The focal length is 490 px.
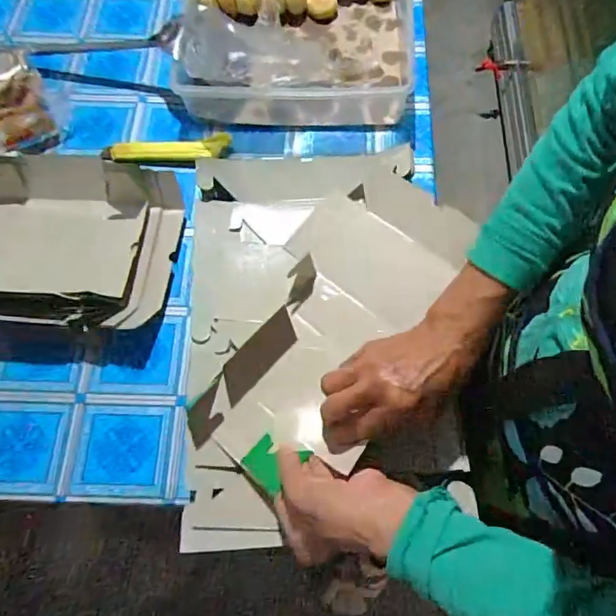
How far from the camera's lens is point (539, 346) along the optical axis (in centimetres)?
34.5

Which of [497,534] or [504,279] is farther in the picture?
[504,279]

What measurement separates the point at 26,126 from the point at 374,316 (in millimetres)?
452

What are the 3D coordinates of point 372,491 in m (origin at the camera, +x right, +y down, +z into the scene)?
(0.048, 0.133, 0.365)

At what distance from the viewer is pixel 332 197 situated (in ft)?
1.767

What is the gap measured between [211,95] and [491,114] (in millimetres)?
1134

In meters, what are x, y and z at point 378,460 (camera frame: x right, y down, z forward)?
(0.066, 0.141, 0.459)

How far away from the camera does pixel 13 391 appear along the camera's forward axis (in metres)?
0.505

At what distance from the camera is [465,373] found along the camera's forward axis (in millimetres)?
392

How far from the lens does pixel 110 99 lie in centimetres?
61.4

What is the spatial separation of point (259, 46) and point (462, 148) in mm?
1057

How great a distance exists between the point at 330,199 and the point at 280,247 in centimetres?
7.8

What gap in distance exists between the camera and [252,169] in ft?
1.795

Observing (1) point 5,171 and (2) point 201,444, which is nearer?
(2) point 201,444

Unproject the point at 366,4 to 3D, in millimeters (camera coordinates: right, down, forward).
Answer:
(80, -416, 643)

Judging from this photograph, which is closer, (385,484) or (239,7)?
(385,484)

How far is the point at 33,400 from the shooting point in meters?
0.503

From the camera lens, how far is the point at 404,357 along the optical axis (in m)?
0.394

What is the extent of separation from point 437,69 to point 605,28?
47.5 cm

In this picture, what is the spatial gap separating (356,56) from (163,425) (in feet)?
1.646

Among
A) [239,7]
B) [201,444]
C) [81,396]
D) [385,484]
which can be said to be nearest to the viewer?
[385,484]

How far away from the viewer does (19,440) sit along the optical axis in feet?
1.611

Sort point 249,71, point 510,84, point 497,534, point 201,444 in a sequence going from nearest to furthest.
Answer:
point 497,534
point 201,444
point 249,71
point 510,84
